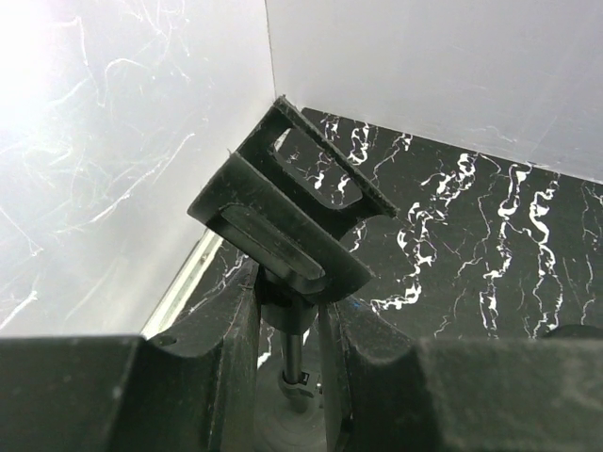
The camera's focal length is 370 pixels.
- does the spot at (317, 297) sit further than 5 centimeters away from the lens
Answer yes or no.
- Yes.
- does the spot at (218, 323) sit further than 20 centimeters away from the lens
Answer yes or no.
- No.
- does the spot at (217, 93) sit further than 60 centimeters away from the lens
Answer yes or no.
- No.
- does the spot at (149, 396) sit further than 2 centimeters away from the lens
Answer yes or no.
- Yes.
